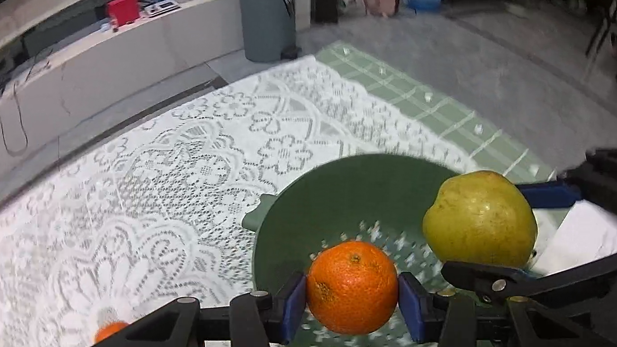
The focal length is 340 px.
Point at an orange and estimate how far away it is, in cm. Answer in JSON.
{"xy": [352, 286], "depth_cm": 13.8}
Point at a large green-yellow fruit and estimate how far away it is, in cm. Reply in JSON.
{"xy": [479, 219], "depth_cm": 16.9}
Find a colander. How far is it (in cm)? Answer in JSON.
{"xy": [375, 199], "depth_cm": 30.9}
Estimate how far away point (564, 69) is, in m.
1.739
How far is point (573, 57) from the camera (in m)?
1.957
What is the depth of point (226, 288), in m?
0.281
